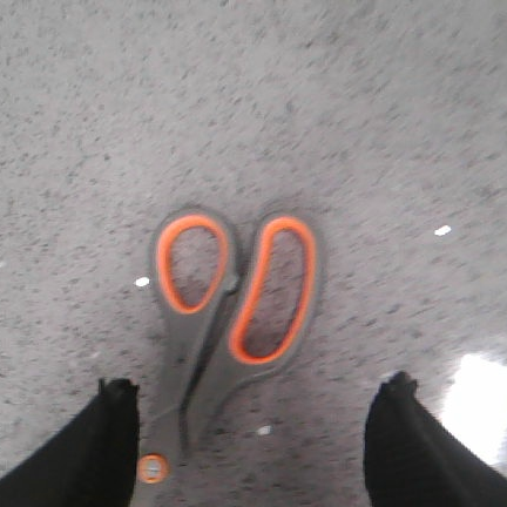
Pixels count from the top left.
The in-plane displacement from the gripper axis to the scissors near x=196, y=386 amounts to 23 mm to the left and 63 mm down.
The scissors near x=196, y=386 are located 129 mm from the end effector's fingertips.
